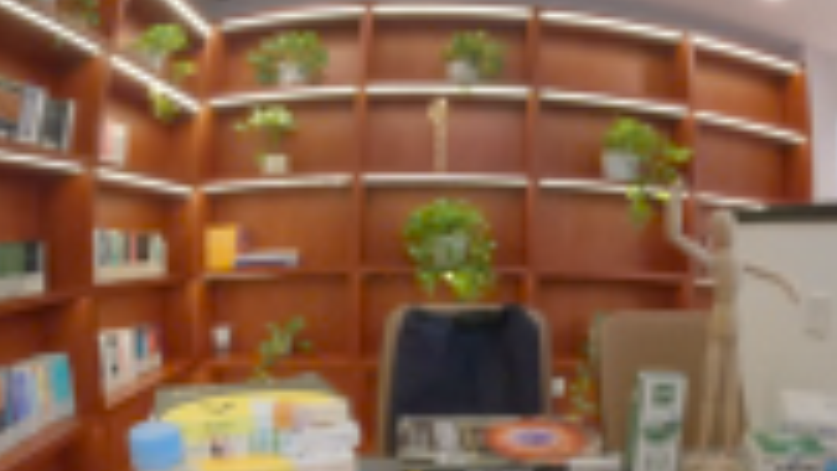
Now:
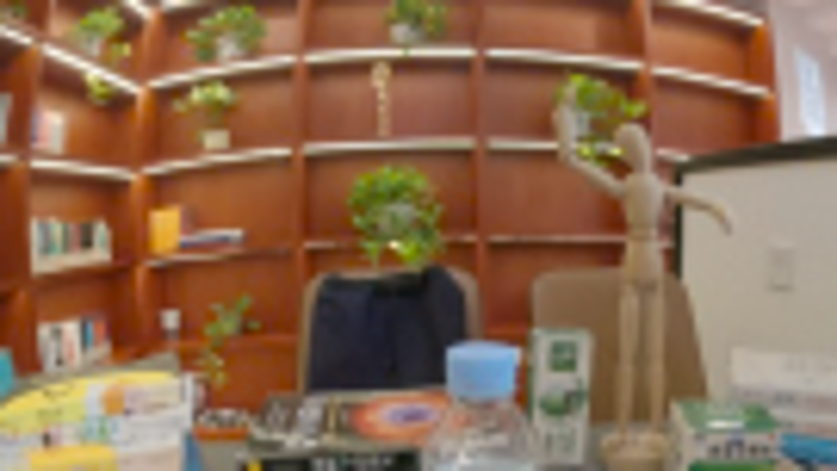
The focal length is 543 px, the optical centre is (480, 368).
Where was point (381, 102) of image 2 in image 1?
[438, 136]
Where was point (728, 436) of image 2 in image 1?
[789, 459]
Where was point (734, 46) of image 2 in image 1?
[772, 91]
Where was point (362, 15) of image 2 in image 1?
[420, 49]
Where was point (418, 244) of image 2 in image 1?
[472, 276]
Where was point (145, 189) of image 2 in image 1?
[202, 206]
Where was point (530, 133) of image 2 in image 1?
[579, 173]
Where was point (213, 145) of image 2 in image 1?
[272, 168]
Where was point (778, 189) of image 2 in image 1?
[817, 244]
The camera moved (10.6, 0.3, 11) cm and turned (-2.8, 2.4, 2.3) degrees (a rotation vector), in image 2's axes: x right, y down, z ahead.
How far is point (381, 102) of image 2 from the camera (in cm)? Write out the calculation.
In image 1: (438, 136)
Lens distortion: too large to triangulate
Estimated depth ≈ 213.4 cm
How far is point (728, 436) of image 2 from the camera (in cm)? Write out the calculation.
In image 1: (789, 459)
Lens distortion: too large to triangulate
Estimated depth ≈ 40.3 cm
